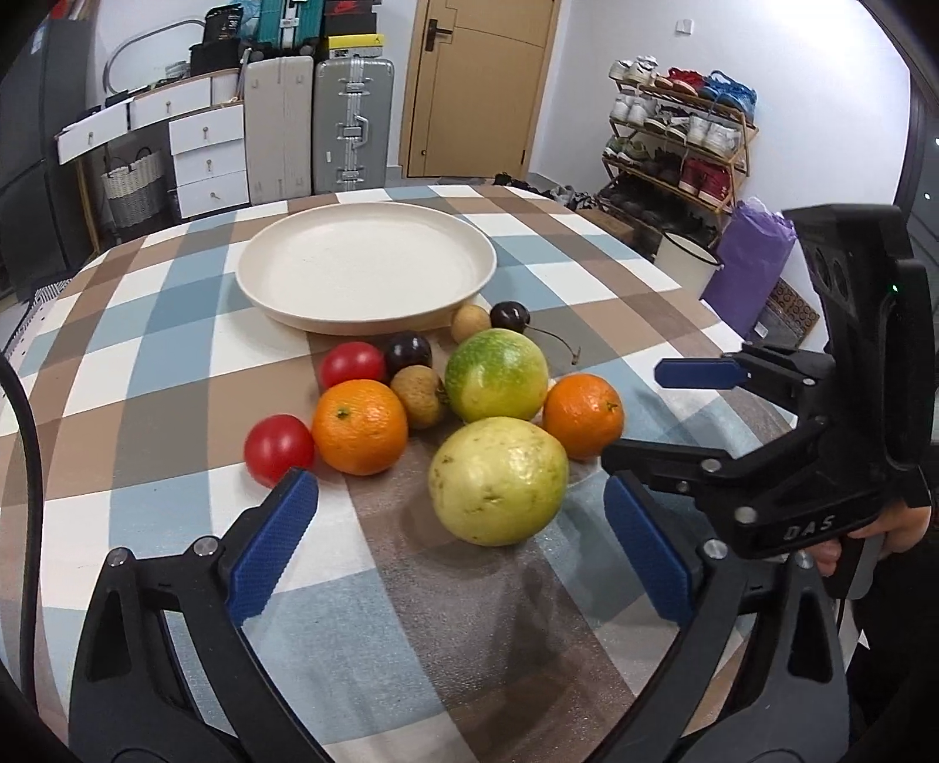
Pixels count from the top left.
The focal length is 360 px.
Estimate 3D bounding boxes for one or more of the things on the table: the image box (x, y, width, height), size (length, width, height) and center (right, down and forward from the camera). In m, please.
- green round fruit: [428, 417, 141, 129], [0.046, 0.037, 0.047], [0.008, 0.043, 0.129] m

